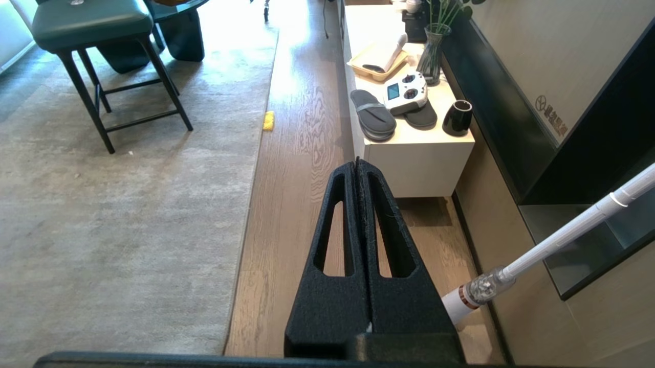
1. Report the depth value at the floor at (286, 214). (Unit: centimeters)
~142.6 cm.
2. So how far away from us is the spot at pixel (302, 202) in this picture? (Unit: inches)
~58.0 in.
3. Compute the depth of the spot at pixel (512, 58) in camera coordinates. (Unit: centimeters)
~102.6 cm.
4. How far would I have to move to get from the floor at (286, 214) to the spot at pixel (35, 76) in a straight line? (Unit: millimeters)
~2068 mm.
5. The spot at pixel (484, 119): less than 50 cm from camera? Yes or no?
No.
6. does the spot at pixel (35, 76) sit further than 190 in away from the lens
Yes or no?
No.
